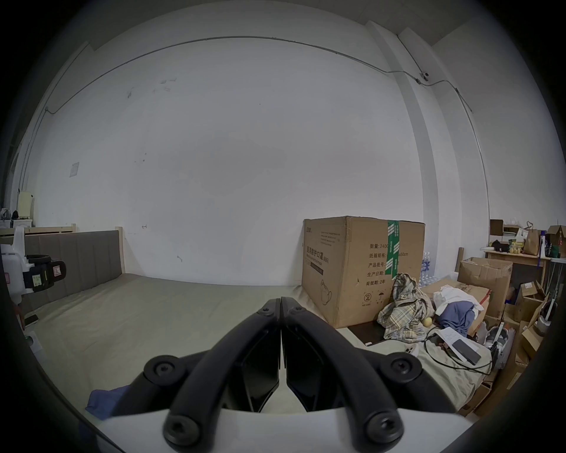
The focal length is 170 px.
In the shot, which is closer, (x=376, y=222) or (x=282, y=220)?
(x=376, y=222)

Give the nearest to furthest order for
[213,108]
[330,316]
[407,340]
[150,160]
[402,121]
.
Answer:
[407,340]
[330,316]
[150,160]
[213,108]
[402,121]

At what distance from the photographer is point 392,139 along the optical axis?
1381mm

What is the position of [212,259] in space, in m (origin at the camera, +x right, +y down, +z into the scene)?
(-0.512, 0.237, 1.134)

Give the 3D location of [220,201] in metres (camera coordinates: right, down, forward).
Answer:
(-0.445, -0.182, 1.137)

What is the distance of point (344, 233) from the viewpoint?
0.65 m

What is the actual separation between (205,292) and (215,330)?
424mm

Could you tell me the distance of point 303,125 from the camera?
1.22 meters

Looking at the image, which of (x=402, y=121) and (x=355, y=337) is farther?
(x=402, y=121)

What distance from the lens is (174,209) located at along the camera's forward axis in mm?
1080

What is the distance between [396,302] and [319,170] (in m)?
1.04

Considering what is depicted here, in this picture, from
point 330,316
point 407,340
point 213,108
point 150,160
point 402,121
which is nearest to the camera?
point 407,340

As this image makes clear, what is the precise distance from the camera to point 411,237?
693 millimetres

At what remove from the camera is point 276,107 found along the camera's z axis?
3.881 ft

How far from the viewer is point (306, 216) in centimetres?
124.1

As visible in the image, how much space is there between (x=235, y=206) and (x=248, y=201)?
9.7 centimetres

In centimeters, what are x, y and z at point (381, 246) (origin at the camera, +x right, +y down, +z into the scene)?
(43.9, 8.9, 66.0)

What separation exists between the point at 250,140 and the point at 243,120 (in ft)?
0.67

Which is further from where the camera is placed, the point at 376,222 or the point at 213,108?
the point at 213,108

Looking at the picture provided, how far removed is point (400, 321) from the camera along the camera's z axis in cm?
49.4

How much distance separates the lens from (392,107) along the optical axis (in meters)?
1.39

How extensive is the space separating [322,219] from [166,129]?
1440 mm

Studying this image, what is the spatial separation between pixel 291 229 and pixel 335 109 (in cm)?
119.9
